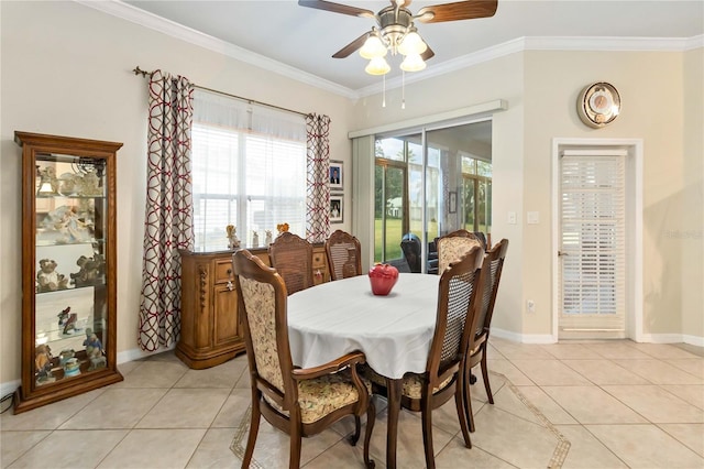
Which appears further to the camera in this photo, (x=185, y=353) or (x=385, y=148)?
(x=385, y=148)

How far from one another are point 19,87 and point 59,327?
1.68 meters

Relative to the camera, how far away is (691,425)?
2057mm

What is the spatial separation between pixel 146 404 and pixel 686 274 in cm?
480

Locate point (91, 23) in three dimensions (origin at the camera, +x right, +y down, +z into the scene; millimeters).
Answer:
(-2009, -1627, 2684)

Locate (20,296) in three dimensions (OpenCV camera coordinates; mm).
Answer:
(-2310, 433, 2420)

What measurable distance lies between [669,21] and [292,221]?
4.01 metres

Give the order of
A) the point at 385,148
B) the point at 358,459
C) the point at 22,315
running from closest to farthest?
the point at 358,459 → the point at 22,315 → the point at 385,148

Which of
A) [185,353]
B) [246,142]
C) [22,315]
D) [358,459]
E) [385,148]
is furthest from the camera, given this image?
[385,148]

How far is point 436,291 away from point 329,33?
99.5 inches

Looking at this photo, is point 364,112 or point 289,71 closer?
point 289,71

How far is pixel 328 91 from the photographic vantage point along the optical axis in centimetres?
449

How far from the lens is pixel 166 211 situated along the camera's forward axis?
2.95 metres

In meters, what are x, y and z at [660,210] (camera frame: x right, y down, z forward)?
(2.98, -0.23, 3.36)

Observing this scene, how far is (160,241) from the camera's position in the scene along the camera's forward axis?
9.66 ft

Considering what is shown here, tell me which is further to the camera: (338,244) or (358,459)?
(338,244)

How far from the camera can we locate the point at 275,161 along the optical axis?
393 centimetres

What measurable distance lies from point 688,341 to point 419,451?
331 cm

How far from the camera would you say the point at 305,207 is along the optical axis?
4.25m

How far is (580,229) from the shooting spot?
3.50m

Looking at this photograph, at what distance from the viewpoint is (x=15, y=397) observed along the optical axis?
2.30 meters

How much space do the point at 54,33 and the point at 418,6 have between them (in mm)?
2731

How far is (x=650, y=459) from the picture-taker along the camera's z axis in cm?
177
